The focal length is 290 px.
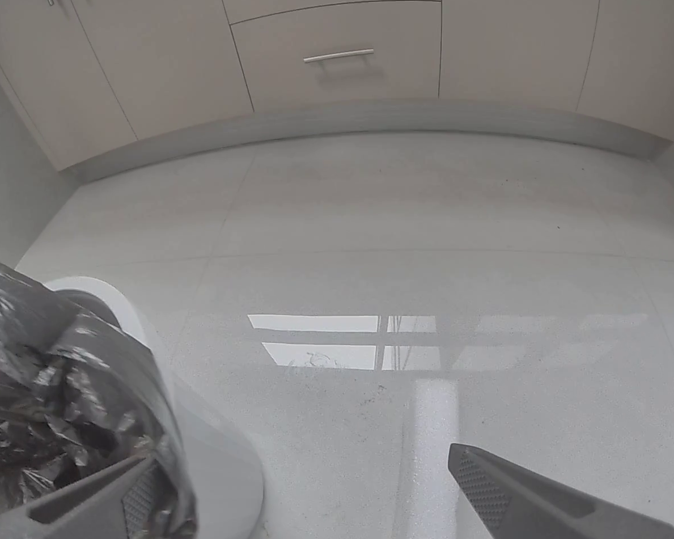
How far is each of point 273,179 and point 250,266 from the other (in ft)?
0.894

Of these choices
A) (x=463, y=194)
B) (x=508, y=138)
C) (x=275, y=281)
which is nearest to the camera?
(x=275, y=281)

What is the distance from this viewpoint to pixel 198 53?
56.5 cm

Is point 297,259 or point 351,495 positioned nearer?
point 351,495

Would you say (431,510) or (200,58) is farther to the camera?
(200,58)

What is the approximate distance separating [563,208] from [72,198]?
1475 mm

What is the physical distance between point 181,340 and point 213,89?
61.5 cm

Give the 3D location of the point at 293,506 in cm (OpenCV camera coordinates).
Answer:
(-4.1, 24.9, 24.7)

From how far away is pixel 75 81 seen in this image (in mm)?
554

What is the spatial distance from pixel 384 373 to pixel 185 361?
280mm

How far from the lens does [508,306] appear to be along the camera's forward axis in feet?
1.283

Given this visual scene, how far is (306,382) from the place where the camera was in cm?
34.4

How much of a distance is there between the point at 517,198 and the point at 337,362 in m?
0.496

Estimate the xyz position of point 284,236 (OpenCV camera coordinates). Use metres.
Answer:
(-0.095, -0.061, 0.528)

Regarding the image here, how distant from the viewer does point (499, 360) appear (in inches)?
13.40

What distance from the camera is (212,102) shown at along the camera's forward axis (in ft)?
2.180

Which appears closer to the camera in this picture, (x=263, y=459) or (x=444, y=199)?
(x=263, y=459)

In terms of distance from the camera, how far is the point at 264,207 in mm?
596

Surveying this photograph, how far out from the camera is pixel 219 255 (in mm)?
515

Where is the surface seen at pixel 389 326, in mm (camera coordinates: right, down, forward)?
(72, 75, 388)

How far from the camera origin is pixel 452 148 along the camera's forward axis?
700mm

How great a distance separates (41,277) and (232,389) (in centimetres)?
72.7

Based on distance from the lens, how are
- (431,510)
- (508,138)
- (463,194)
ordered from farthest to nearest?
1. (508,138)
2. (463,194)
3. (431,510)
